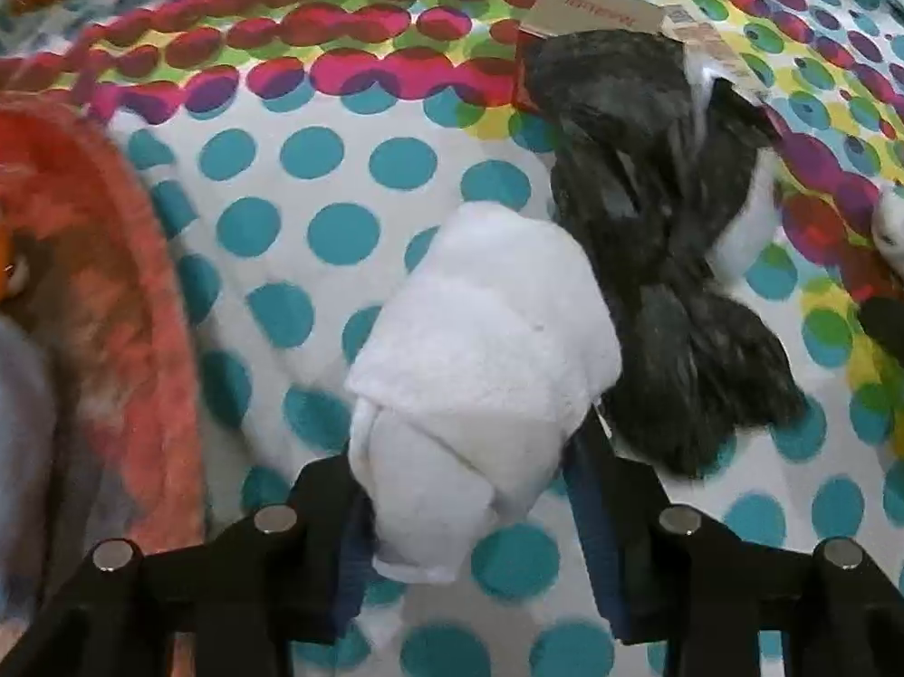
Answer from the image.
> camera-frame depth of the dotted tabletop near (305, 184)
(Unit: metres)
0.193 metres
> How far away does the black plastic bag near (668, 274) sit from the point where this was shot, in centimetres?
14.8 centimetres
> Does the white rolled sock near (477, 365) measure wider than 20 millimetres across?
yes
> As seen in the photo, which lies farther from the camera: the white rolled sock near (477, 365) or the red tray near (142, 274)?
the red tray
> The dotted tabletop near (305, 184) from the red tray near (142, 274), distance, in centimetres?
7.5 centimetres
